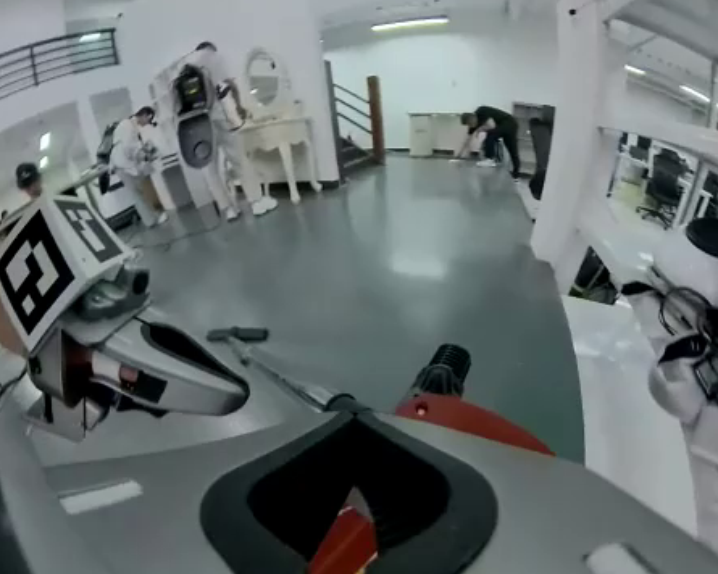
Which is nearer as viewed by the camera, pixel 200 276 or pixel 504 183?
pixel 200 276

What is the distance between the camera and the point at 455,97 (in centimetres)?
331.1

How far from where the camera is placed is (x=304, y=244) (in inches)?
59.03

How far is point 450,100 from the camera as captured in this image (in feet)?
11.046

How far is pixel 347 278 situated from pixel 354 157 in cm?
267.3

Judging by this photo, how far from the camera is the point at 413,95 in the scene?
3.464 m

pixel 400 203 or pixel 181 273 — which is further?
pixel 400 203

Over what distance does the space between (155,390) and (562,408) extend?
2.736 ft

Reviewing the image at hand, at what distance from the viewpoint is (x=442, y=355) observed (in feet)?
0.967

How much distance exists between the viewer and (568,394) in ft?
1.777

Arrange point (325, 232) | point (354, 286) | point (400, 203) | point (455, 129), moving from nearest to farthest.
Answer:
point (354, 286)
point (325, 232)
point (400, 203)
point (455, 129)

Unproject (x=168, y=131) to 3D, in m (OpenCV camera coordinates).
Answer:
(-2.575, -2.128, 2.482)

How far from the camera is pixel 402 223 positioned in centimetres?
162.5

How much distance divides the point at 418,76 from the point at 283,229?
3761 millimetres

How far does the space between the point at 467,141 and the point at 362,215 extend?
2.977m

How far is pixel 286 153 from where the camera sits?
77.80 inches

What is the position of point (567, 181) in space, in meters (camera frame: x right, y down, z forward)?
(0.924, -0.472, 0.845)

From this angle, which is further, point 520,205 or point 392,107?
point 392,107

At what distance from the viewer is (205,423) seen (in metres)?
0.617

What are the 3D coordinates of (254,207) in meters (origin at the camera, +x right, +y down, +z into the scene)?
(-0.965, -0.740, 2.092)

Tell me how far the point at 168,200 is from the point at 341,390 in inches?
142.38

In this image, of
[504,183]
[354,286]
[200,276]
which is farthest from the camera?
[504,183]

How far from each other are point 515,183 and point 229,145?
9.607ft
